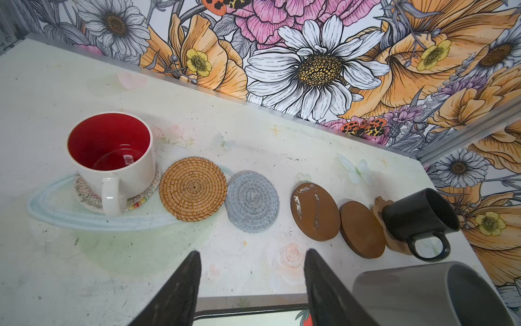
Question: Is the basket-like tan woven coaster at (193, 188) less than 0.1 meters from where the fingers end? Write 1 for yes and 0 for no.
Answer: 0

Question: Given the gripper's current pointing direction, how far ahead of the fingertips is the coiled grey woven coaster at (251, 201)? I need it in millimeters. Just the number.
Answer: 201

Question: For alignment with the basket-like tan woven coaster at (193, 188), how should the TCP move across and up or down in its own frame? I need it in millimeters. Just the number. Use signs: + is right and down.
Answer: -98, 93

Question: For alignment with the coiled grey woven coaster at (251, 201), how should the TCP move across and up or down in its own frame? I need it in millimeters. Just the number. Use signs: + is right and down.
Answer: -1, 128

